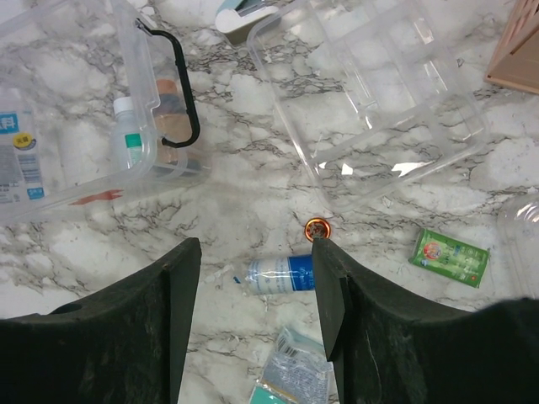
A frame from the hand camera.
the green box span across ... 0.03 m
